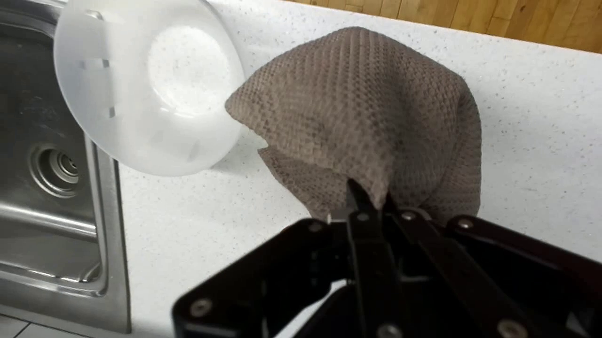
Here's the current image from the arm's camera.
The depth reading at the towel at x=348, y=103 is 15.7cm.
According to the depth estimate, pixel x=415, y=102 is 17.6cm from the camera.
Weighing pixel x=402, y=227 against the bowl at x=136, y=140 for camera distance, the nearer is pixel x=402, y=227.
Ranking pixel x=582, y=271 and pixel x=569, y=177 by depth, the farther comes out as pixel x=569, y=177.
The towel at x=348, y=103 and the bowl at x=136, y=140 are 32.8cm apart.
